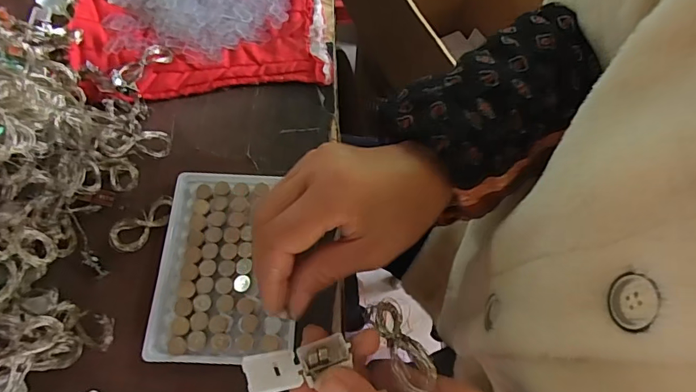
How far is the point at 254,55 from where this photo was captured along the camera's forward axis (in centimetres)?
37.3

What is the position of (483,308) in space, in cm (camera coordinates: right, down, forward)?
(9.0, 7.5, 29.4)

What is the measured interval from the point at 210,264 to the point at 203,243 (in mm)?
17

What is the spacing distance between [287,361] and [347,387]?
34 millimetres

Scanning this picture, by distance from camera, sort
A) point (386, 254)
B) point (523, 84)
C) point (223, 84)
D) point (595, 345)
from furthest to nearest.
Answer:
1. point (223, 84)
2. point (523, 84)
3. point (386, 254)
4. point (595, 345)

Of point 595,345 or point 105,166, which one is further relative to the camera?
point 105,166

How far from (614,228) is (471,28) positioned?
3.324 ft

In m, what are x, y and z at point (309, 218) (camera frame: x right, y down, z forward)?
(-0.018, 0.011, 0.215)

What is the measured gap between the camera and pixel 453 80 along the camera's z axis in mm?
278

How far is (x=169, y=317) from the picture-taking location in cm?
28.7

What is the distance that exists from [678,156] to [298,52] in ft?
0.934

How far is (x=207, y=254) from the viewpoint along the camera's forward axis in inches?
11.83

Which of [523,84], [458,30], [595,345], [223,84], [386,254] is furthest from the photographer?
[458,30]

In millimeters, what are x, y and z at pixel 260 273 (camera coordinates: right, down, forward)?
(-44, 39, 224)

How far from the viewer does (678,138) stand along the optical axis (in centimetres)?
17.2

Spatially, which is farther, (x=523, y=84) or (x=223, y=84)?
(x=223, y=84)

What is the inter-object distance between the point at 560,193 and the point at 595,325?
0.063 meters

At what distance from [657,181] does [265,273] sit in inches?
6.96

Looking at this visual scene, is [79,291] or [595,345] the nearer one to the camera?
[595,345]

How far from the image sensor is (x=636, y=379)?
18.7 centimetres

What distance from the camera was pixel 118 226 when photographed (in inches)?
12.25

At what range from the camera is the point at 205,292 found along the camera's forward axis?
0.291 meters

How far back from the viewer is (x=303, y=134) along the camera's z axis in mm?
354
